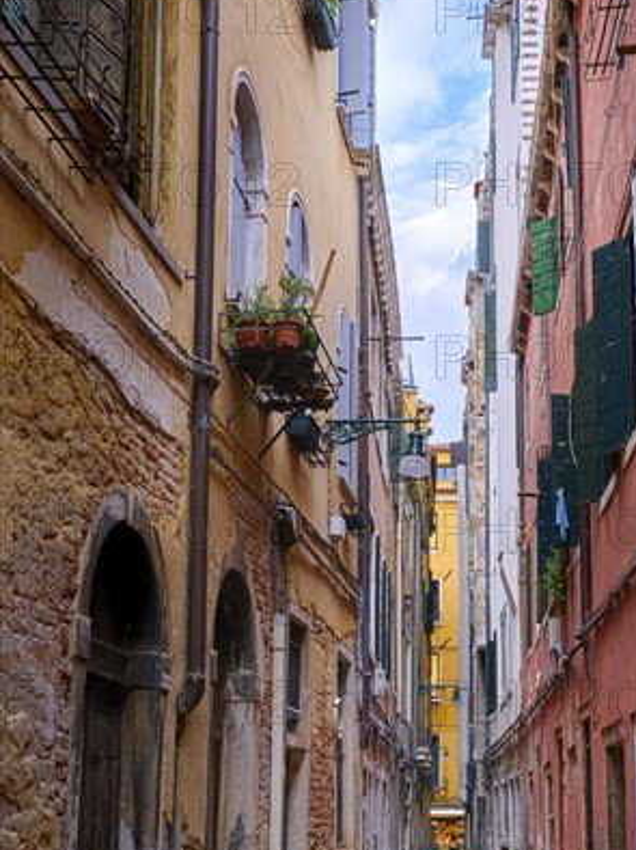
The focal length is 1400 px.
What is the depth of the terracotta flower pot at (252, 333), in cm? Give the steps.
Edge pixels: (235, 334), (269, 334)
True span ≈ 20.2 cm
Apparent span = 269 - 235 = 34 px
Depth = focal length · true span / apparent span = 1400 · 20.2 / 34 = 831.8 cm
